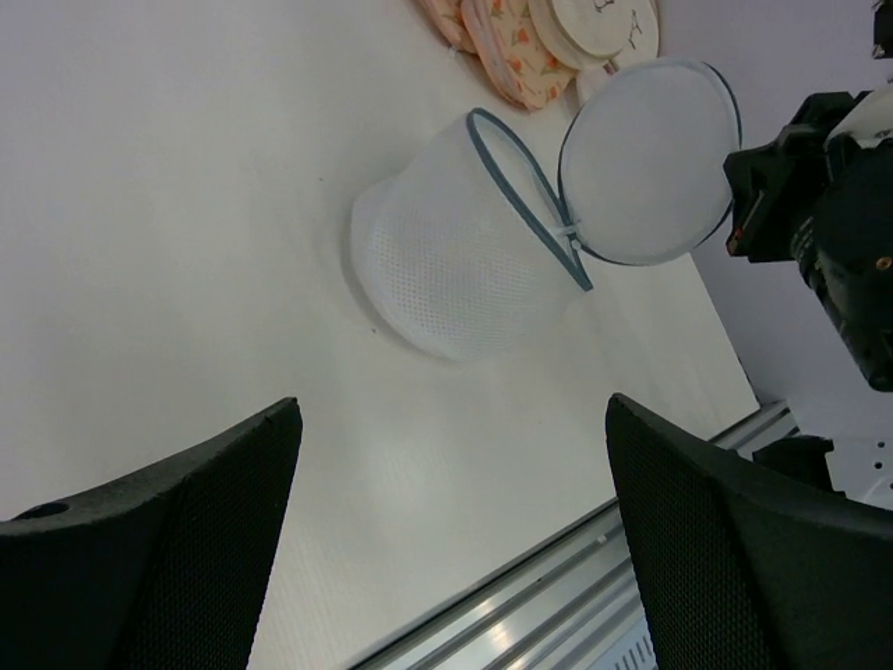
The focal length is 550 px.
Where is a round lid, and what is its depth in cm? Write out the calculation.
Position in the image: (646, 194)
Edge pixels: (649, 63), (649, 264)
Apparent size = 264 - 63 = 201 px
Physical size ≈ 15.6 cm
Distance from the camera = focal length * physical size / apparent size = 550 * 15.6 / 201 = 42.7 cm
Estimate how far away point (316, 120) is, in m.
0.476
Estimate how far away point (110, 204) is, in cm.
35.3
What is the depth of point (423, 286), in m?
0.409
